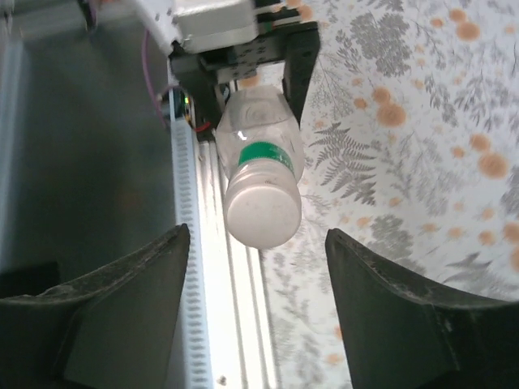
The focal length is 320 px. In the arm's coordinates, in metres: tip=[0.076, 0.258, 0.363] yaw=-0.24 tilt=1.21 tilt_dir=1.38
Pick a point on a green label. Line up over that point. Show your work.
Green label: at (256, 150)
Spot straight below the gripper: (261, 240)
Error right in the image ≈ -0.004 m
Error up in the image ≈ 0.056 m
Image right, in the arm's axes = (cos(yaw), sin(yaw)) = (cos(-0.24), sin(-0.24)) = (0.971, -0.238)
Image up, in the arm's axes = (-sin(yaw), cos(yaw)) = (0.238, 0.971)
Move = error right * image right + error up * image up = -0.004 * (0.971, -0.238) + 0.056 * (0.238, 0.971) = (0.009, 0.055) m
New position = tip + move = (0.076, 0.258) + (0.009, 0.055) = (0.085, 0.313) m
Distance to move = sqrt(0.009^2 + 0.055^2) = 0.056 m
Lined up already (within 0.02 m)? 0.056 >= 0.02, so no
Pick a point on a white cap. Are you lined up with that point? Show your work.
White cap: at (262, 203)
Spot straight below the gripper: (261, 240)
Error right in the image ≈ 0.001 m
Error up in the image ≈ 0.016 m
Image right, in the arm's axes = (cos(yaw), sin(yaw)) = (cos(-0.24), sin(-0.24)) = (0.971, -0.238)
Image up, in the arm's axes = (-sin(yaw), cos(yaw)) = (0.238, 0.971)
Move = error right * image right + error up * image up = 0.001 * (0.971, -0.238) + 0.016 * (0.238, 0.971) = (0.005, 0.015) m
New position = tip + move = (0.076, 0.258) + (0.005, 0.015) = (0.081, 0.273) m
Distance to move = sqrt(0.005^2 + 0.015^2) = 0.016 m
Lined up (within 0.02 m)? 0.016 < 0.02, so yes
